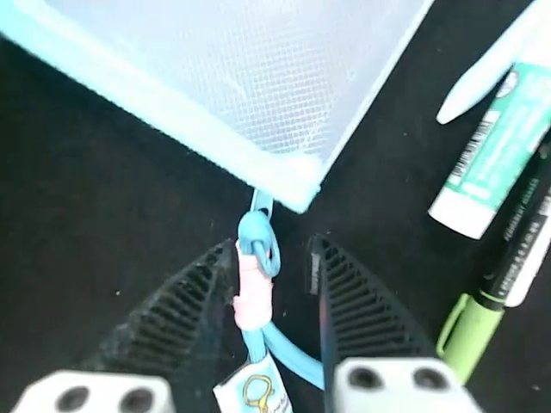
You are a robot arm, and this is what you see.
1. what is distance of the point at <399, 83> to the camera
5.8 in
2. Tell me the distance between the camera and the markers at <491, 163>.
5.5 in
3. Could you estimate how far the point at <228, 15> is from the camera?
5.4 in
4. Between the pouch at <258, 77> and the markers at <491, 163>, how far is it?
3.5 in
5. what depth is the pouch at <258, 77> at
5.6 in
